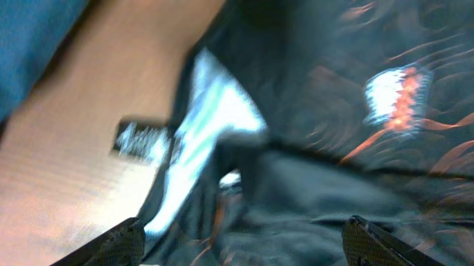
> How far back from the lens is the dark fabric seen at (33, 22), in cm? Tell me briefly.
14.8 cm or so.
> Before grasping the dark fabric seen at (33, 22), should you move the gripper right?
No
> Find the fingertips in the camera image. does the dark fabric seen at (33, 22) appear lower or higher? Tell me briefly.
In the camera image, the dark fabric seen at (33, 22) appears higher than the fingertips.
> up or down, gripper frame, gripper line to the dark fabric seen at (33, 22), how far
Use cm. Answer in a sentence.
It's 7.0 cm up.
